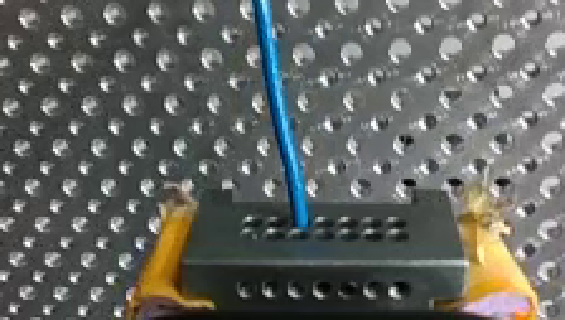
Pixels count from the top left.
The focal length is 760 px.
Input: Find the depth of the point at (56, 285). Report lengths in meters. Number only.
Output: 0.395
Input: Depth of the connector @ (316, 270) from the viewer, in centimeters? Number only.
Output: 10.9
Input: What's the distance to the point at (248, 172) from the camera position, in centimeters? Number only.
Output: 34.2
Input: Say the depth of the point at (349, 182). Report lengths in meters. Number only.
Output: 0.329
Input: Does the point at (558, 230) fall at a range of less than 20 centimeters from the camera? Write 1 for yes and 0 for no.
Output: 0
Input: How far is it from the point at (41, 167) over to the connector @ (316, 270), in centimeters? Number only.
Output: 28.8
